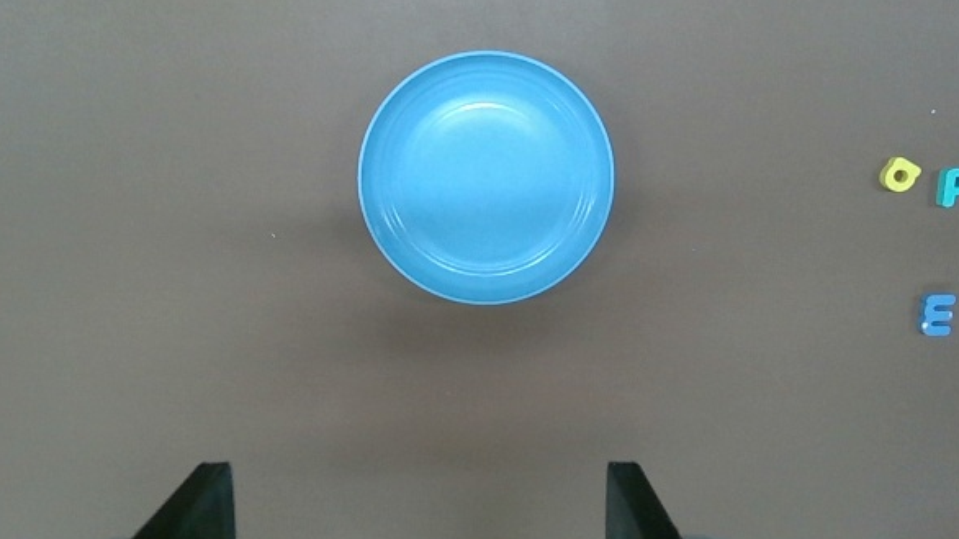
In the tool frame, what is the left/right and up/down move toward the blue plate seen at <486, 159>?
Shift 3.0 centimeters to the right and 9.3 centimeters up.
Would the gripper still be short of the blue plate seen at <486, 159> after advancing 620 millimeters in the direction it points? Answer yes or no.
No
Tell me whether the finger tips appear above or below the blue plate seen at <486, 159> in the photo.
The finger tips appear below the blue plate seen at <486, 159> in the photo.
